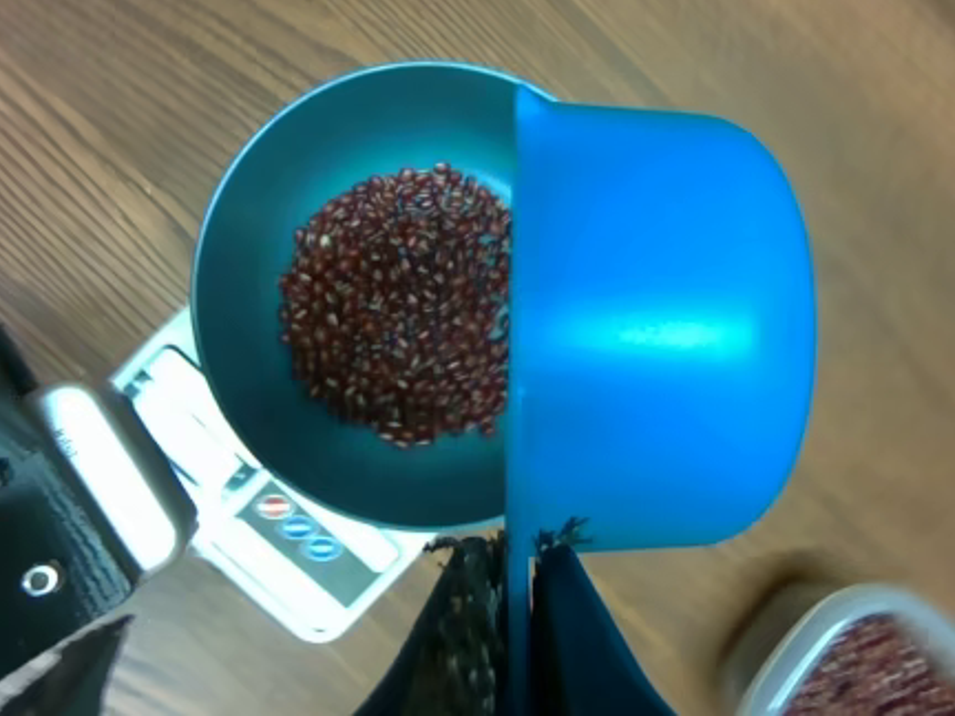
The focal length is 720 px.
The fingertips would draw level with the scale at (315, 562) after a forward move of 17.7 centimeters.
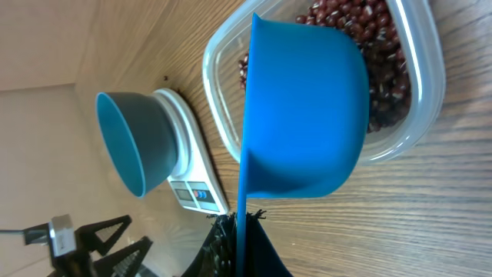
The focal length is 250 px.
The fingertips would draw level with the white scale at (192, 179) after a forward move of 27.2 centimeters.
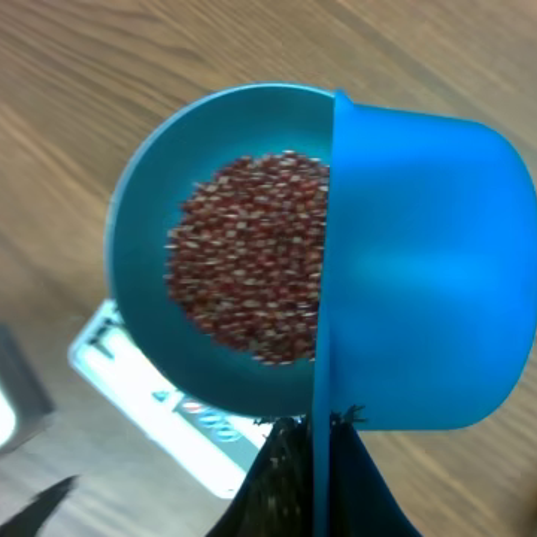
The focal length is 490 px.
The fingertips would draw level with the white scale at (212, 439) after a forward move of 17.2 centimeters.
